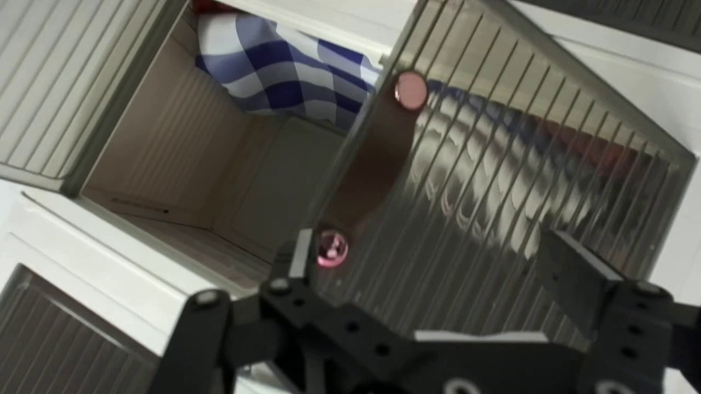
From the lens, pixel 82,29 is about 29 cm away.
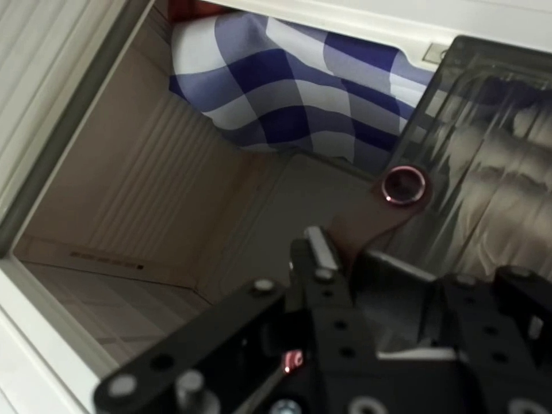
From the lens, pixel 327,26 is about 21 cm away.
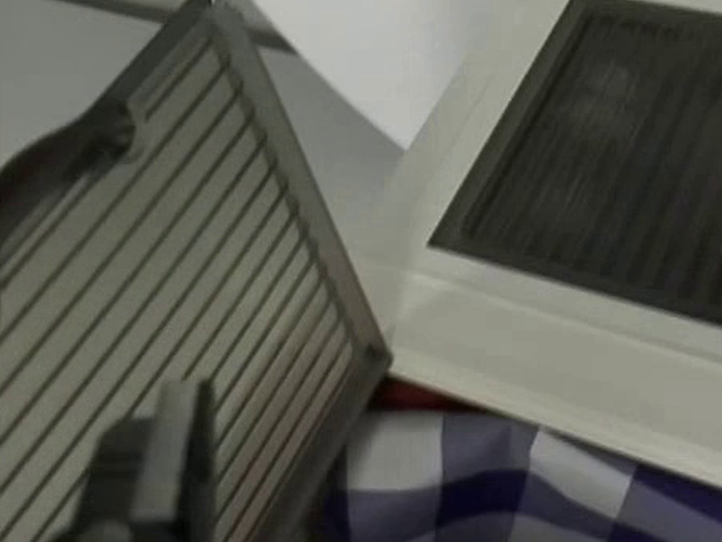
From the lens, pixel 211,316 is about 41 cm away.
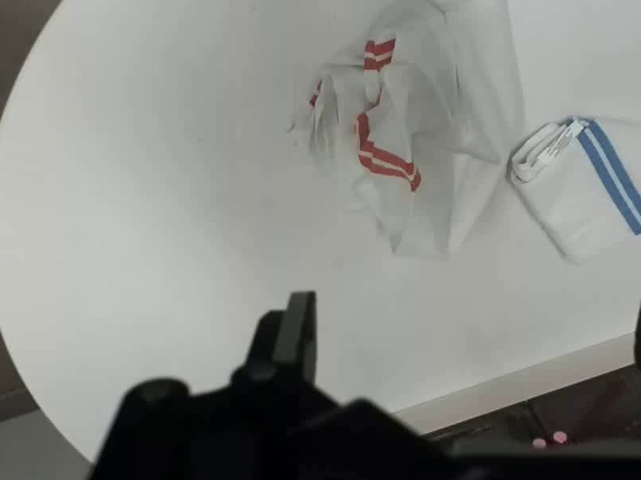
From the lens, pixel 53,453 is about 152 cm away.
